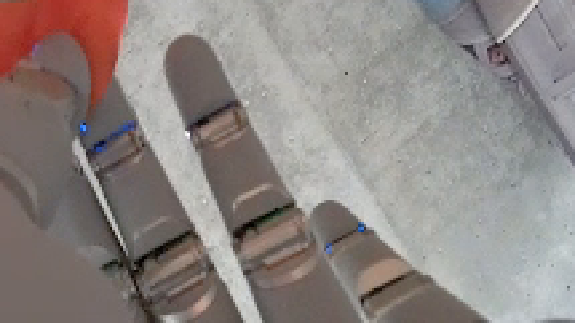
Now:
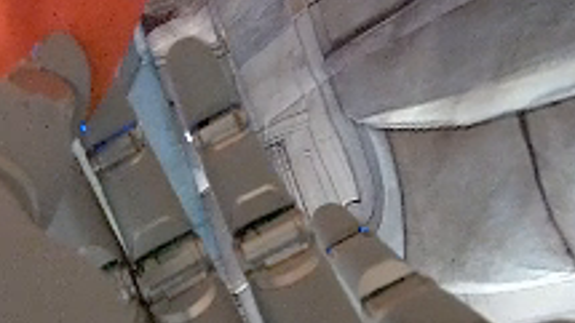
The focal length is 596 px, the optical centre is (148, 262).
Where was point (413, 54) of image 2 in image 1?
out of view
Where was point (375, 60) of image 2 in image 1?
out of view
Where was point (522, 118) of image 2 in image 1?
out of view
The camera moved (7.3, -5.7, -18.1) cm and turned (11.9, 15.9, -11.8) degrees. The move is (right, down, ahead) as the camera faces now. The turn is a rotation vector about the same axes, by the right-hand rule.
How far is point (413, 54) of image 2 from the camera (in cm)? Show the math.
Match in image 1: out of view, so can't triangulate
Depth by eye ≈ 56.8 cm
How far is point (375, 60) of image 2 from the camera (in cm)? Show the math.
Match in image 1: out of view, so can't triangulate
Depth by eye ≈ 60.5 cm
